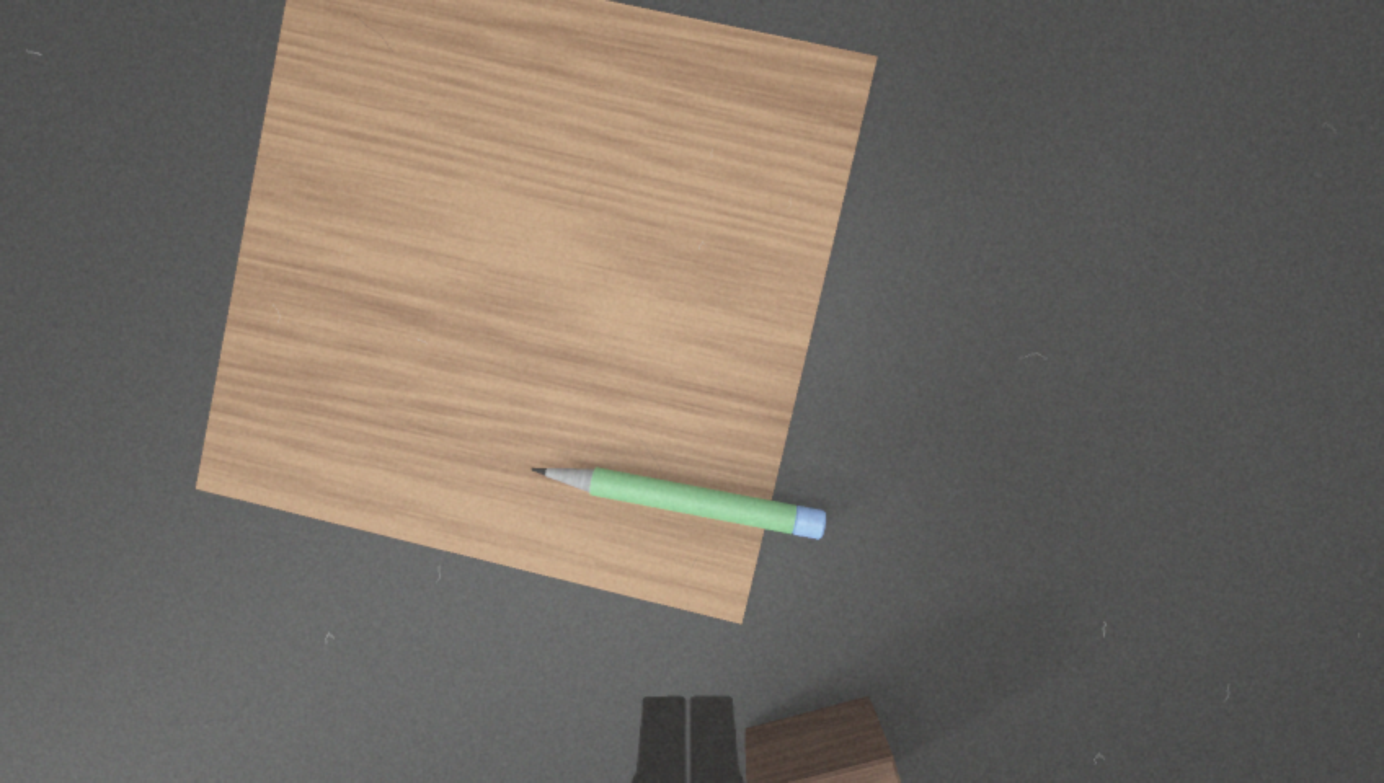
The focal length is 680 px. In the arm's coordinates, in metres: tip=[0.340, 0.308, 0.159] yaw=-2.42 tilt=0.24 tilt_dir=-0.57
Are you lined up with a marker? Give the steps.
Marker: pixel (692, 499)
Where the gripper would land: (708, 546)
Error right in the image ≈ -0.006 m
Error up in the image ≈ 0.023 m
Image right, in the arm's axes = (cos(yaw), sin(yaw)) = (cos(-2.42), sin(-2.42)) = (-0.751, -0.661)
Image up, in the arm's axes = (-sin(yaw), cos(yaw)) = (0.661, -0.751)
Move = error right × image right + error up × image up = -0.006 × (-0.751, -0.661) + 0.023 × (0.661, -0.751) = (0.020, -0.013) m
Goal = tip + move = (0.340, 0.308) + (0.020, -0.013) = (0.360, 0.295) m
Length of the move = √(0.020² + (-0.013)²) = 0.024 m
Lined up (within 0.02 m)? 0.024 ≥ 0.02, so no
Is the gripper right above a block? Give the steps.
Block: pixel (821, 747)
Where the gripper would land: (708, 546)
Error right in the image ≈ 0.047 m
Error up in the image ≈ -0.075 m
Image right, in the arm's axes = (cos(yaw), sin(yaw)) = (cos(-2.42), sin(-2.42)) = (-0.751, -0.661)
Image up, in the arm's axes = (-sin(yaw), cos(yaw)) = (0.661, -0.751)
Move = error right × image right + error up × image up = 0.047 × (-0.751, -0.661) + (-0.075) × (0.661, -0.751) = (-0.085, 0.025) m
Goal = tip + move = (0.340, 0.308) + (-0.085, 0.025) = (0.255, 0.333) m
Length of the move = √((-0.085)² + 0.025²) = 0.089 m
Lined up (within 0.02 m)? 0.089 ≥ 0.02, so no
